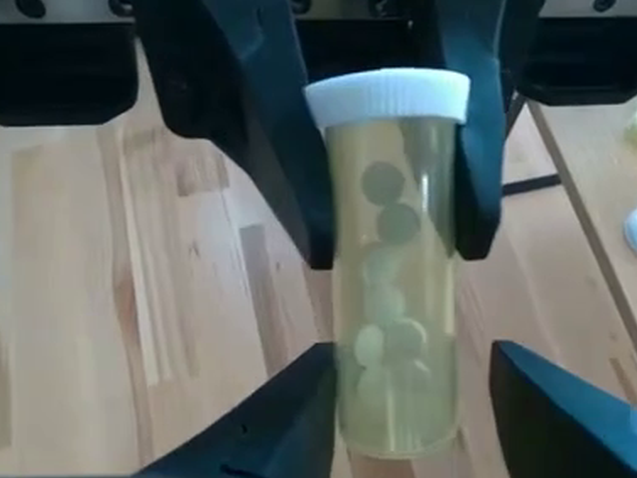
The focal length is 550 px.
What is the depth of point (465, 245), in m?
0.098
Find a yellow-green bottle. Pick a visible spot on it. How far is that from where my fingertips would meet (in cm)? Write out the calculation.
Where the fingertips would meet: pixel (424, 361), depth ~ 10.9 cm
Yellow-green bottle: pixel (394, 286), depth ~ 9.1 cm
Ahead = object depth - fingertip depth = 9.1 - 10.9 = -1.8 cm
Right of the fingertips ~ -0.7 cm
Down from the fingertips ~ -1.5 cm
Straight-line distance = sqrt(ahead**2 + right**2 + down**2) = sqrt((-1.8)**2 + (-0.7)**2 + (-1.5)**2) = 2.4 cm
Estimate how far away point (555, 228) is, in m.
0.480
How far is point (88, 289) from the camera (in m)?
0.423
